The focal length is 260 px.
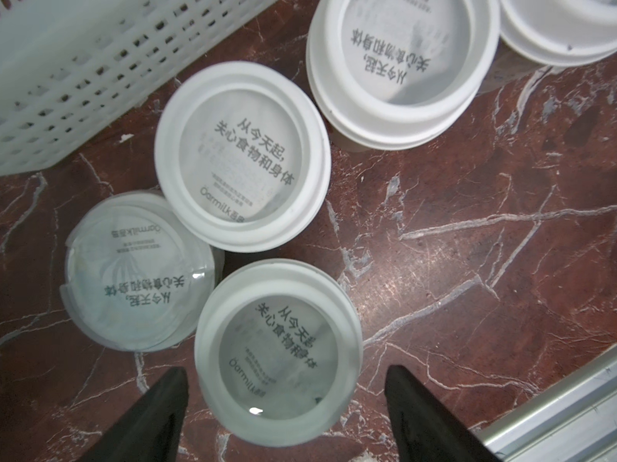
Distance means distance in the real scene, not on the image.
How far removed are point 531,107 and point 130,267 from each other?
259 millimetres

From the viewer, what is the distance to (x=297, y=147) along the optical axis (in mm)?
106

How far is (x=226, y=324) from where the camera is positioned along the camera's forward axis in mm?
101

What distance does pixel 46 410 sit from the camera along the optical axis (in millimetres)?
172

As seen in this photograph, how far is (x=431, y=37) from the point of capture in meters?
0.112

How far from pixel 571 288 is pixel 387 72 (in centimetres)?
19.2

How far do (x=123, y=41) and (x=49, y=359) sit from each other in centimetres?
20.7

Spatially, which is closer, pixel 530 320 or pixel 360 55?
pixel 360 55

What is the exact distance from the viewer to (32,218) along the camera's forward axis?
16.4cm

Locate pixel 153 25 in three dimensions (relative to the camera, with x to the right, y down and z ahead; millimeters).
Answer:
(-65, -81, 103)

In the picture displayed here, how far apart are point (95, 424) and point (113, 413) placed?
0.054 ft

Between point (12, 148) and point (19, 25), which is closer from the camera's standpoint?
point (19, 25)

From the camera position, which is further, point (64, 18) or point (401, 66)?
point (401, 66)

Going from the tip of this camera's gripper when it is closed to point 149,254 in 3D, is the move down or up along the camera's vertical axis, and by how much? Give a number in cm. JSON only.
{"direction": "up", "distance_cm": 4.0}

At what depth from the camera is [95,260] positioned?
4.50 inches

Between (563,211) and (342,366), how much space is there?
0.189 meters

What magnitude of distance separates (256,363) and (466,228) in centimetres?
15.9

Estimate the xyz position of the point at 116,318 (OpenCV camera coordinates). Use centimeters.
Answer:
(-9.4, 4.0, 11.8)

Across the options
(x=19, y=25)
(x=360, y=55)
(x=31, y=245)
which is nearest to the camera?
(x=19, y=25)

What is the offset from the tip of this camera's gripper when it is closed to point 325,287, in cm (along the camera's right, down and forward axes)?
(1.5, -2.8, 1.1)

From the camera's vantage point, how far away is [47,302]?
168mm

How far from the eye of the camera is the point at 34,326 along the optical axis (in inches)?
6.62

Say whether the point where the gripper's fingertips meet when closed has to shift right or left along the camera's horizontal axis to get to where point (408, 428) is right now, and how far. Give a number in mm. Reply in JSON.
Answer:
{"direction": "right", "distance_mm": 39}

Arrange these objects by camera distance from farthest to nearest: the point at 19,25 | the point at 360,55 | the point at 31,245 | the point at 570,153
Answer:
the point at 570,153 > the point at 31,245 > the point at 360,55 > the point at 19,25

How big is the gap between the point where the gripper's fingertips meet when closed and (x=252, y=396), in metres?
0.027

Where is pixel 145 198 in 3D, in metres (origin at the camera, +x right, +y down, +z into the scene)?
(-0.077, -0.014, 0.115)

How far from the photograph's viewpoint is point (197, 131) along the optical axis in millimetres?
101
